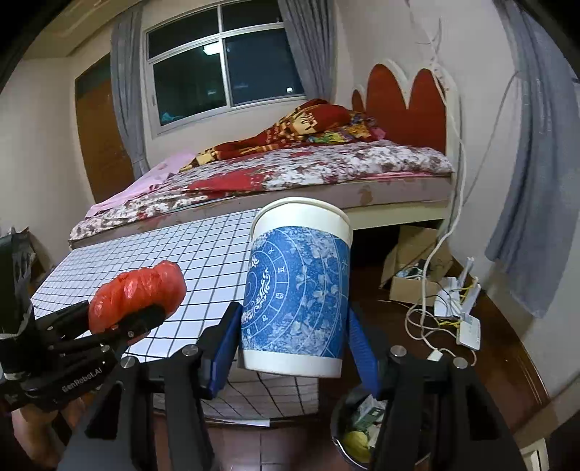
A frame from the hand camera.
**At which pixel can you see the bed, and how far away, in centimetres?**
290,170, 76 cm

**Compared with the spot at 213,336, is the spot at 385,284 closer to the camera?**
no

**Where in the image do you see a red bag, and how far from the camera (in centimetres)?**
138,294, 13 cm

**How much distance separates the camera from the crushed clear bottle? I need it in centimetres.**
can't see any crushed clear bottle

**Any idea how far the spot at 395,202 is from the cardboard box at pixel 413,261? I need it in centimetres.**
34 cm

